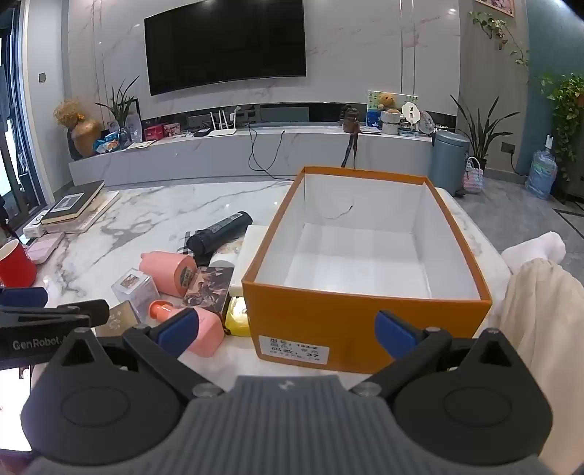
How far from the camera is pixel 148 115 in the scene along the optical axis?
189.3cm

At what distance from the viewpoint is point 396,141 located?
5.361 feet

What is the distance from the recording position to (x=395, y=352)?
105 millimetres

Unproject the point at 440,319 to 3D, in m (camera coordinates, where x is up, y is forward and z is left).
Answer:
(-0.060, 0.192, -0.124)

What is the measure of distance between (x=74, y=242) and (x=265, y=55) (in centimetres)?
167.5

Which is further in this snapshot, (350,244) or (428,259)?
(350,244)

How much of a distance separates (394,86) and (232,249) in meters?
1.877

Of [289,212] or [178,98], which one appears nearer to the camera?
[289,212]

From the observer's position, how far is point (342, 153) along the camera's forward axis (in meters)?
1.732

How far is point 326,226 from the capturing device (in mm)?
493

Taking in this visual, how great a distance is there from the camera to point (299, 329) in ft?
0.760

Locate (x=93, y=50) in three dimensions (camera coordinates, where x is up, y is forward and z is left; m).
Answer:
(1.761, 1.496, 1.758)

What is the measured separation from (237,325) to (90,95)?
9.022ft

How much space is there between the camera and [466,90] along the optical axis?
4.985 ft

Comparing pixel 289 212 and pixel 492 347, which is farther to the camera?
pixel 289 212

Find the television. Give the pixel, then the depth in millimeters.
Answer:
(225,46), 1491 millimeters

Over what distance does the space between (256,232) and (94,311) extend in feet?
1.015

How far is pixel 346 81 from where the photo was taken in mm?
1655
